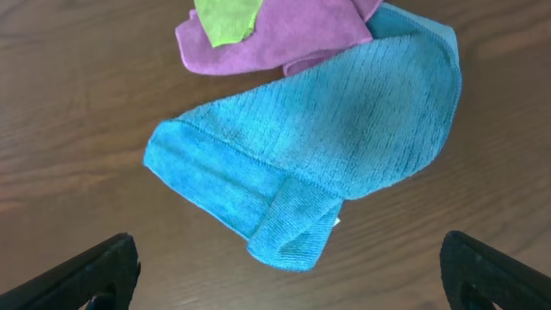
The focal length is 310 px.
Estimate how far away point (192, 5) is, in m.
0.361
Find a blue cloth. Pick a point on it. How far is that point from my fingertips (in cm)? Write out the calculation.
Where the fingertips would meet: at (283, 257), depth ≈ 9.5 cm
Blue cloth: at (297, 145), depth ≈ 27.6 cm
Ahead = object depth - fingertip depth = 27.6 - 9.5 = 18.1 cm
Right of the fingertips ≈ 1.2 cm
Down from the fingertips ≈ -3.2 cm
Distance = √(ahead² + right² + down²) = √(18.1² + 1.2² + (-3.2)²) = 18.4 cm
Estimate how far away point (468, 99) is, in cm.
28.2
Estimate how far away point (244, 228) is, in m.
0.274
